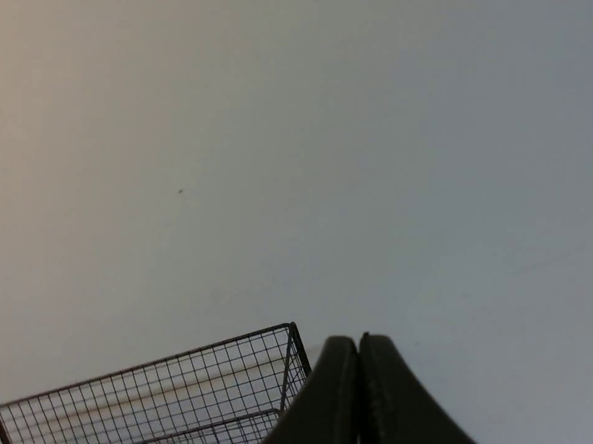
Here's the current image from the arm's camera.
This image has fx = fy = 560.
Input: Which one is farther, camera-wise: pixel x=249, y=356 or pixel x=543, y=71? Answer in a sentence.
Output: The farther one is pixel x=249, y=356.
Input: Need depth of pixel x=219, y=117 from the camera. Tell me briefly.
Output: 57.5 centimetres or so.
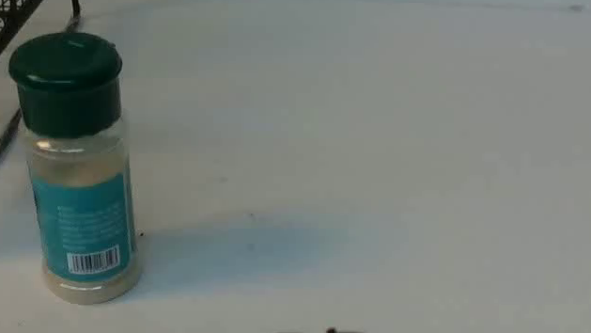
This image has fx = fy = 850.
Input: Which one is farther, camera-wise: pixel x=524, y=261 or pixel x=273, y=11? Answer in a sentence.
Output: The farther one is pixel x=273, y=11.
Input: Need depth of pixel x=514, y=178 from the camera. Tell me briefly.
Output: 40.7 centimetres or so.
